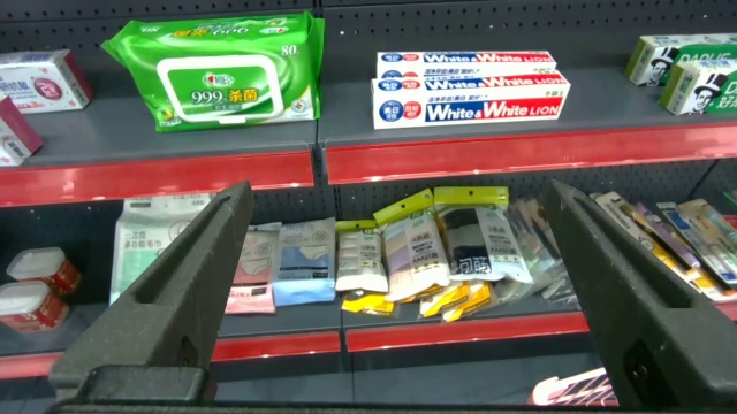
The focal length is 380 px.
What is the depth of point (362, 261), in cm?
72.9
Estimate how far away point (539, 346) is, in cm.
98.7
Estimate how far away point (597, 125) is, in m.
0.401
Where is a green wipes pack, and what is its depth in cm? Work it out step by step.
Pixel: (219, 68)
Edges: (133, 77), (319, 67)
Span in pixels = √((319 − 133)² + (77 − 67)²) = 186 px
Actual span ≈ 18.1 cm
Distance from the camera = focal length × actual span / span in pixels = 380 × 18.1 / 186 = 37.0 cm
